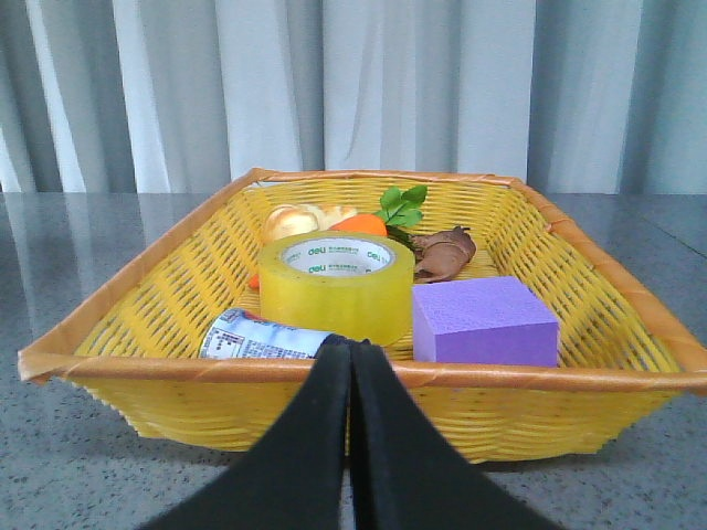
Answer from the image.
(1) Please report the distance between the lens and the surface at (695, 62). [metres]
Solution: About 0.669 metres.
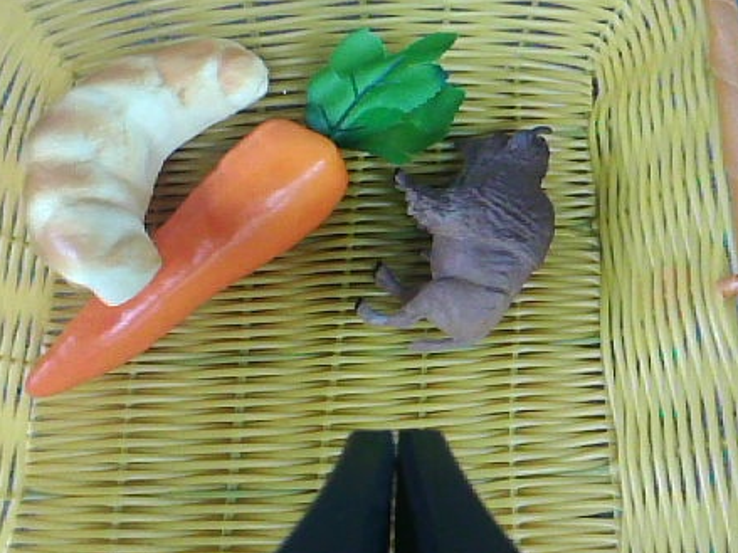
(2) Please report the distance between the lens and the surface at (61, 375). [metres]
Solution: About 0.303 metres.
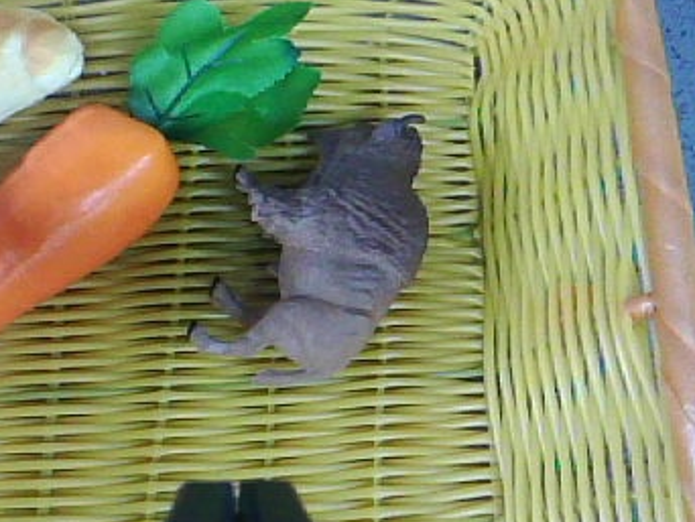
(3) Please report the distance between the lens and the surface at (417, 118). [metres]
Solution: About 0.336 metres.
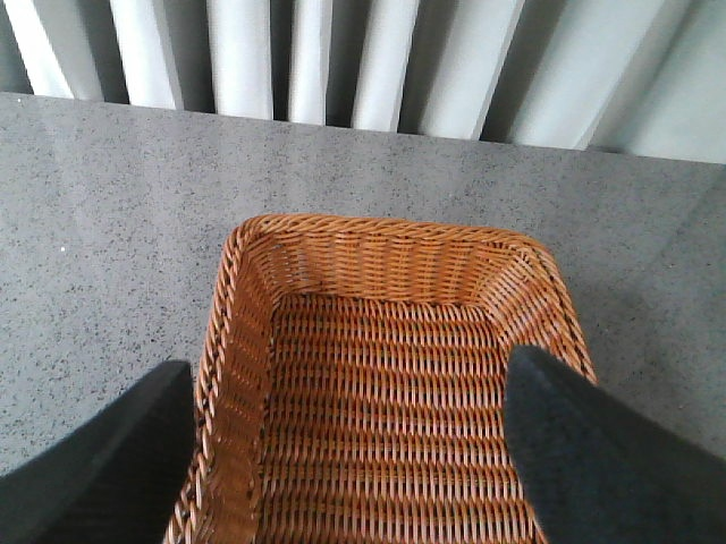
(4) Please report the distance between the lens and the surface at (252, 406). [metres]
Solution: About 0.356 metres.
